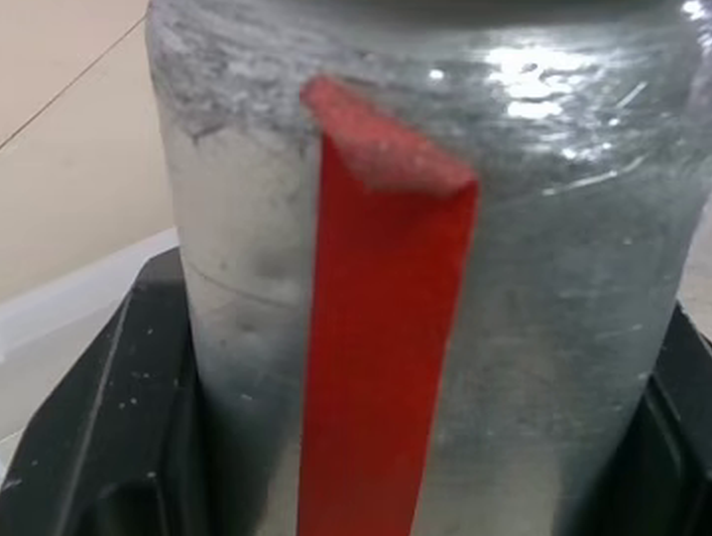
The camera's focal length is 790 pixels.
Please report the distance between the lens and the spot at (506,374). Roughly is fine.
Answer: 6cm
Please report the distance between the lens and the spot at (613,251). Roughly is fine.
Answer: 6cm
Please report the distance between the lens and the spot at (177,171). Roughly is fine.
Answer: 6cm
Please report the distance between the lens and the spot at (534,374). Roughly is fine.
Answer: 6cm
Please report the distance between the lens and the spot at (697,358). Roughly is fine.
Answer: 7cm
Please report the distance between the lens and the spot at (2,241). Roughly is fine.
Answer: 30cm
